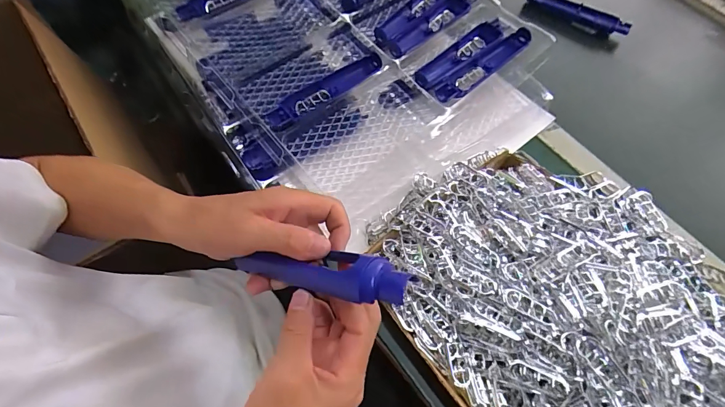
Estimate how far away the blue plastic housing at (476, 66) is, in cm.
53.6
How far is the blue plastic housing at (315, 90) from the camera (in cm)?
51.9
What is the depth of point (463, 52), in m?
0.547
